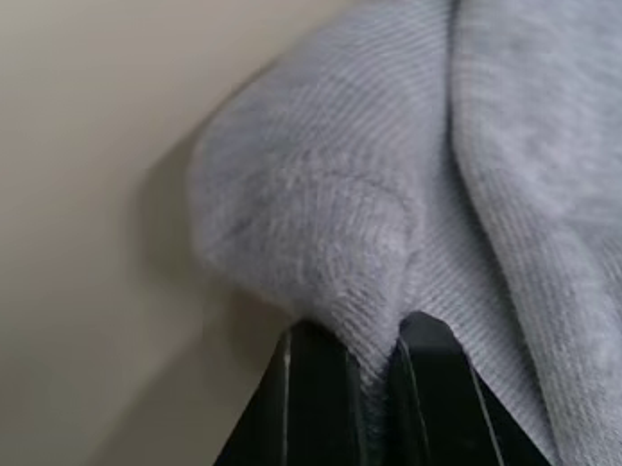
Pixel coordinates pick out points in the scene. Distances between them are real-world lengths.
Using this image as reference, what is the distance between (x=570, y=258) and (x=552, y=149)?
24mm

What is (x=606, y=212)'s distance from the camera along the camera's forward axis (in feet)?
0.398

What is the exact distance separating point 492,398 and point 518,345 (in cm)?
3.9

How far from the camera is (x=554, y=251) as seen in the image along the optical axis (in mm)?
109

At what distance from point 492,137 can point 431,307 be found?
1.29 inches

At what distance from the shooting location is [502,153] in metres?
0.118

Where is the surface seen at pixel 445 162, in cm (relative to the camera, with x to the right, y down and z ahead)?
(2.3, -1.2, 12.1)

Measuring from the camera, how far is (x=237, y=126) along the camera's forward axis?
11.0 centimetres

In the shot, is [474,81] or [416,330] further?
[474,81]

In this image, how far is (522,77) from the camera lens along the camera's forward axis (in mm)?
128

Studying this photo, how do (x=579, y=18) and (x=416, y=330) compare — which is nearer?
(x=416, y=330)

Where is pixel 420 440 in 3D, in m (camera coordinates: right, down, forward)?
(0.011, 0.020, 0.068)

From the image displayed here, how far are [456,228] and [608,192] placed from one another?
0.102 ft

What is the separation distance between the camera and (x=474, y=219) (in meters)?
0.118

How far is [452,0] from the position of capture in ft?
0.445

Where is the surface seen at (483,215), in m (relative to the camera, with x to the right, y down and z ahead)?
(0.028, -0.003, 0.115)

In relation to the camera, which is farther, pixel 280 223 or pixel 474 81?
pixel 474 81

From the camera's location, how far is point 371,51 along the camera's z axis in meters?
0.119

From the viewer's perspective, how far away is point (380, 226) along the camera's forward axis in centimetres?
8.7

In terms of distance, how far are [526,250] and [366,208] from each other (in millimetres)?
35

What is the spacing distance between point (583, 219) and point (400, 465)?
2.67 inches
